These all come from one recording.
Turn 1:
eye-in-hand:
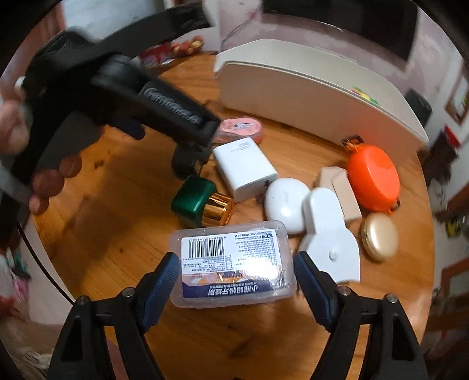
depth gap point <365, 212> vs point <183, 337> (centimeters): 4.7
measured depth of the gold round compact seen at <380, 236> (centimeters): 13.4
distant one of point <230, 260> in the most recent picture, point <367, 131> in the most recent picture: point <367, 131> in the most recent picture
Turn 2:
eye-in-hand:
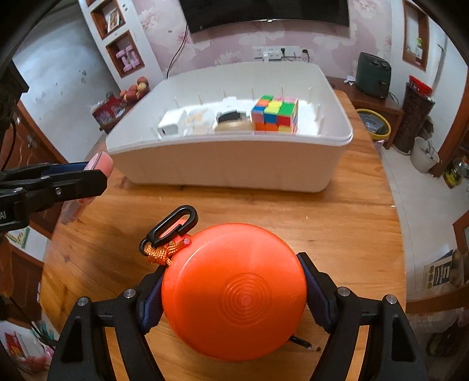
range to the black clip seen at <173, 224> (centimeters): 9.4
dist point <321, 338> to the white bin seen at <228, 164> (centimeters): 18.7
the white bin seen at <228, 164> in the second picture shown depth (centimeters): 17.1
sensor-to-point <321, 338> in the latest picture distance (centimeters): 11.7
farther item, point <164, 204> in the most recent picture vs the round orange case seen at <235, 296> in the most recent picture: point <164, 204> in the most recent picture
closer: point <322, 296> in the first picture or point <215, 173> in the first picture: point <322, 296> in the first picture
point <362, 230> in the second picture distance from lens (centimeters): 15.9
